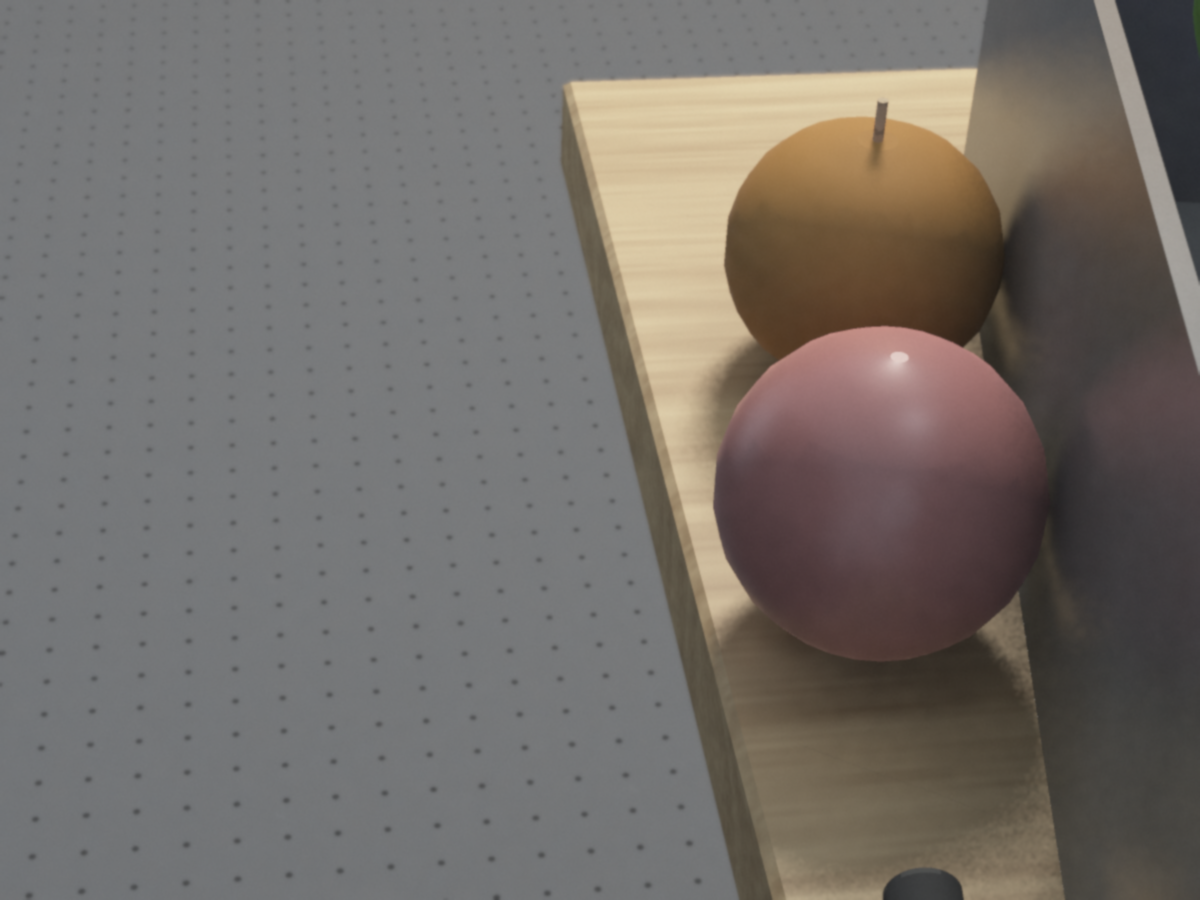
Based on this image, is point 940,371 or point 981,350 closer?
point 940,371

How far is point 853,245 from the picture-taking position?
0.490 meters

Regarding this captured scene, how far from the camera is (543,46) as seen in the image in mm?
2146

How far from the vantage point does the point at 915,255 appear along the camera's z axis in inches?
19.32

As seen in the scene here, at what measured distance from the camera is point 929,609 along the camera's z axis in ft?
1.379

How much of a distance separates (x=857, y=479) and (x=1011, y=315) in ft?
0.355

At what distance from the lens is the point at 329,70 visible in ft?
6.862

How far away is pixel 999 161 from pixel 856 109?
11.0cm

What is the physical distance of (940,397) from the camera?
0.418 metres

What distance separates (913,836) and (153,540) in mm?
1186

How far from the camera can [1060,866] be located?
0.412m

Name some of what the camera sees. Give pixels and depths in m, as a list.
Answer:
- ball [881,493]: 0.412 m

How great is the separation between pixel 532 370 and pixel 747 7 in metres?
0.666

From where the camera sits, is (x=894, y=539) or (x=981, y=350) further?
(x=981, y=350)

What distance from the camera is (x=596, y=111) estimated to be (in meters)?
0.632

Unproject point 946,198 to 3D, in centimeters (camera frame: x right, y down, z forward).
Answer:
(7.7, -5.6, 49.6)

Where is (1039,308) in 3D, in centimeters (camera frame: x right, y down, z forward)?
(9.3, -3.0, 46.9)

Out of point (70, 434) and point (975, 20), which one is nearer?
point (70, 434)
